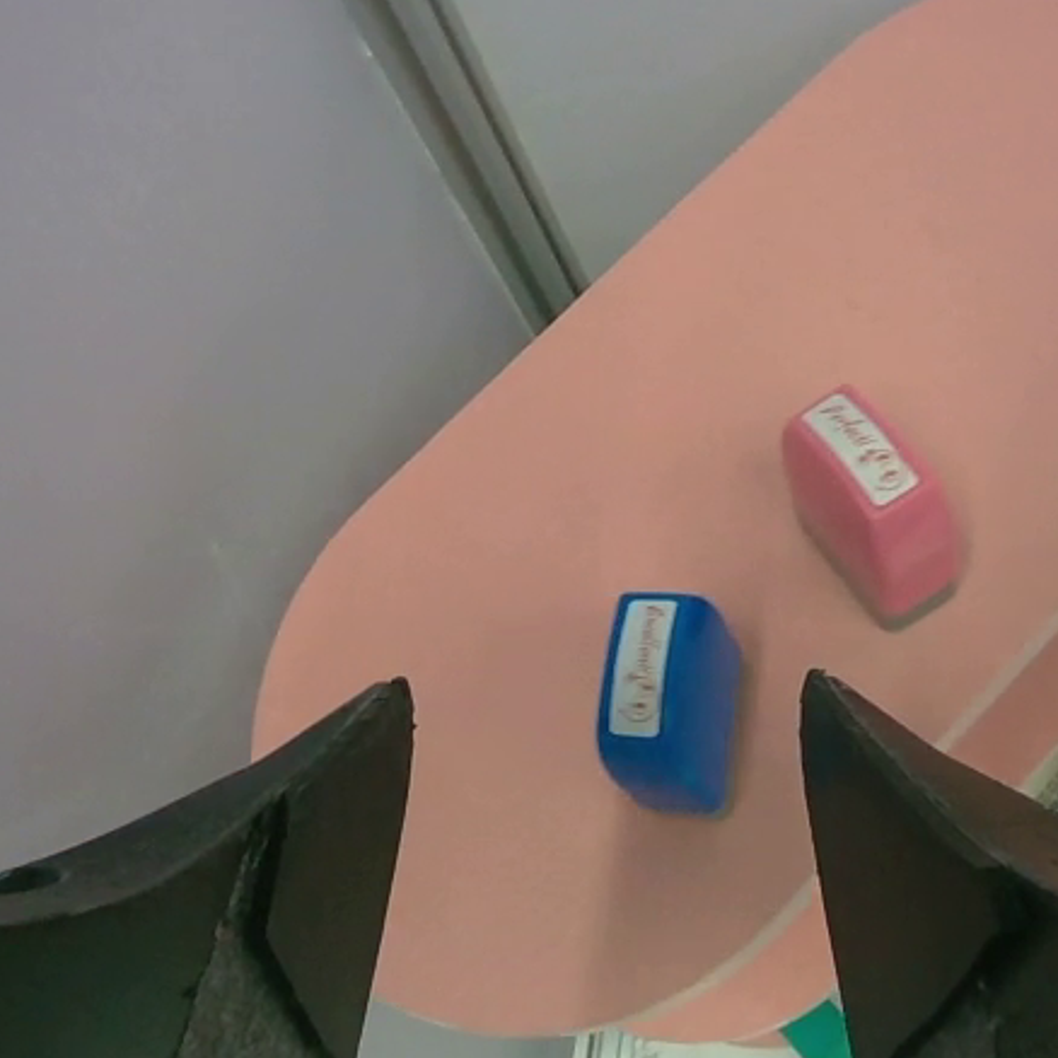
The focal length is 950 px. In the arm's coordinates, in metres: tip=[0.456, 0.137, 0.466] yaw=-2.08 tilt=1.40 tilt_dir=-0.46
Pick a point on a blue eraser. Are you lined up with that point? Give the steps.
Blue eraser: pixel (670, 701)
Going straight down, the gripper lands at: (710, 818)
Error right in the image ≈ 0.001 m
Error up in the image ≈ 0.015 m
Image right, in the arm's axes = (cos(yaw), sin(yaw)) = (cos(-2.08), sin(-2.08)) = (-0.487, -0.873)
Image up, in the arm's axes = (-sin(yaw), cos(yaw)) = (0.873, -0.487)
Move = error right × image right + error up × image up = 0.001 × (-0.487, -0.873) + 0.015 × (0.873, -0.487) = (0.013, -0.008) m
New position = tip + move = (0.456, 0.137) + (0.013, -0.008) = (0.469, 0.129) m
Length of the move = √(0.013² + (-0.008)²) = 0.015 m
Lined up (within 0.02 m)? 0.015 < 0.02, so yes
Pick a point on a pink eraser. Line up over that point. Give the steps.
Pink eraser: pixel (875, 503)
Going straight down, the gripper lands at: (710, 818)
Error right in the image ≈ 0.046 m
Error up in the image ≈ 0.052 m
Image right, in the arm's axes = (cos(yaw), sin(yaw)) = (cos(-2.08), sin(-2.08)) = (-0.487, -0.873)
Image up, in the arm's axes = (-sin(yaw), cos(yaw)) = (0.873, -0.487)
Move = error right × image right + error up × image up = 0.046 × (-0.487, -0.873) + 0.052 × (0.873, -0.487) = (0.023, -0.065) m
New position = tip + move = (0.456, 0.137) + (0.023, -0.065) = (0.479, 0.072) m
Length of the move = √(0.023² + (-0.065)²) = 0.069 m
Lined up before the move (within 0.02 m)? 0.069 ≥ 0.02, so no
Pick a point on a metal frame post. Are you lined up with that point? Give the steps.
Metal frame post: pixel (464, 146)
Going straight down, the gripper lands at: (710, 818)
Error right in the image ≈ -0.105 m
Error up in the image ≈ 0.331 m
Image right, in the arm's axes = (cos(yaw), sin(yaw)) = (cos(-2.08), sin(-2.08)) = (-0.487, -0.873)
Image up, in the arm's axes = (-sin(yaw), cos(yaw)) = (0.873, -0.487)
Move = error right × image right + error up × image up = -0.105 × (-0.487, -0.873) + 0.331 × (0.873, -0.487) = (0.340, -0.070) m
New position = tip + move = (0.456, 0.137) + (0.340, -0.070) = (0.796, 0.067) m
Length of the move = √(0.340² + (-0.070)²) = 0.347 m
Lined up (within 0.02 m)? 0.347 ≥ 0.02, so no
